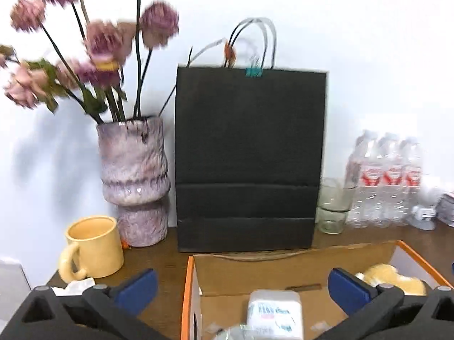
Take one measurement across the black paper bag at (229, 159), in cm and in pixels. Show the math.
True span ≈ 24.3 cm
Opposite edges: (175, 158), (321, 163)
Apparent span = √((321 - 175)² + (163 - 158)²) = 146 px
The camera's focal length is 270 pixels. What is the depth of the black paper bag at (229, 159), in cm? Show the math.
Distance from the camera = focal length · true span / apparent span = 270 · 24.3 / 146 = 44.9 cm
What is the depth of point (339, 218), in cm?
54.2
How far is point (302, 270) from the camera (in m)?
0.371
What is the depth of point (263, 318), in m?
0.275
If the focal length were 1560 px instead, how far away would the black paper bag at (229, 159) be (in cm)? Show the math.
Distance from the camera = focal length · true span / apparent span = 1560 · 24.3 / 146 = 259.6 cm
